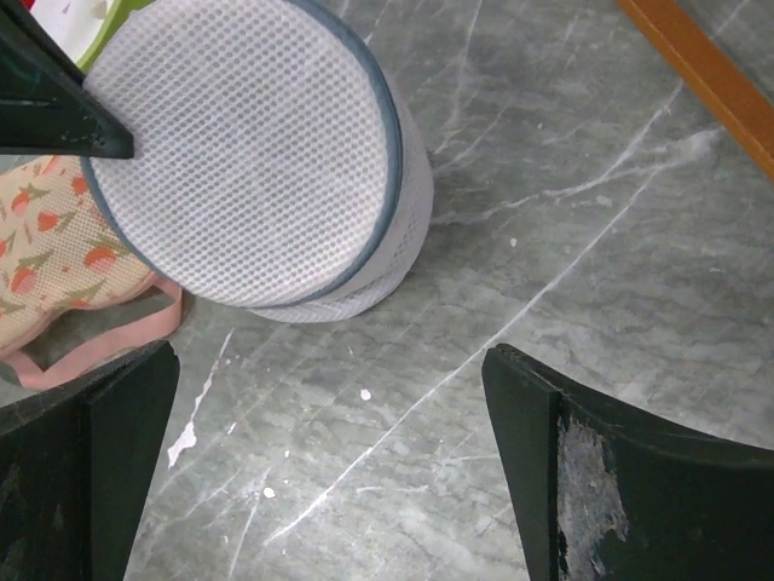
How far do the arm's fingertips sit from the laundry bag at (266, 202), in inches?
5 inches

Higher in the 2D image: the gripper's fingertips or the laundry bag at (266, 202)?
the laundry bag at (266, 202)

